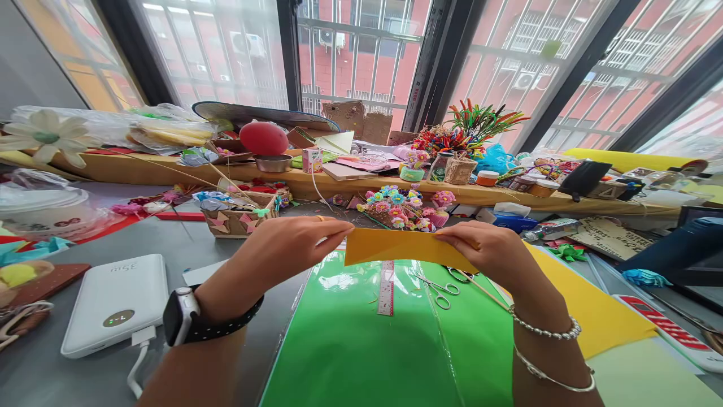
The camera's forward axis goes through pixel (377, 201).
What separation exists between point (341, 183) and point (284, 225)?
0.402 m

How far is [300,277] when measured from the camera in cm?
31.6

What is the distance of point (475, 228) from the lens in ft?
0.615

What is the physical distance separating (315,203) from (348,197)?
0.116 meters

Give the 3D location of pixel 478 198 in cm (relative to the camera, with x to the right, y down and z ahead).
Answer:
(33.4, -1.1, 58.9)

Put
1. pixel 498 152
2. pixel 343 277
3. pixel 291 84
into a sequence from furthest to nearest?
pixel 291 84, pixel 498 152, pixel 343 277

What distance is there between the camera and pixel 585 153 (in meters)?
1.108

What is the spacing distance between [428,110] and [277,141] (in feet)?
2.762

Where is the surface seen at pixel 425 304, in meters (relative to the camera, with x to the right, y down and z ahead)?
(0.081, 0.230, 0.298)

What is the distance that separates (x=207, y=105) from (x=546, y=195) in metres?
1.289

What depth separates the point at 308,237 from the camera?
0.148 metres

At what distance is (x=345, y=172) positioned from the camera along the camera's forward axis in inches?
21.50

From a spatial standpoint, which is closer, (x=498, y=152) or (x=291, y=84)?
(x=498, y=152)

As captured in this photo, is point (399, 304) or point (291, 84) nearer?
point (399, 304)

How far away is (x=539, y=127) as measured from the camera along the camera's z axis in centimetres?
101.6

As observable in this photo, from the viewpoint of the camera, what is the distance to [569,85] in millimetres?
891

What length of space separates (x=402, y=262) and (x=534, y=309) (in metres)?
0.245

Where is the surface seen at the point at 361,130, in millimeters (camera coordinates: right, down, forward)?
(-88, -536, 1021)

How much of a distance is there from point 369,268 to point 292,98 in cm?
111.9

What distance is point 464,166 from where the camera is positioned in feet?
1.799

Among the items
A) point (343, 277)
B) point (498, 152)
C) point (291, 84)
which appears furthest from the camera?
point (291, 84)

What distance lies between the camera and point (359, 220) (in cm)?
52.5
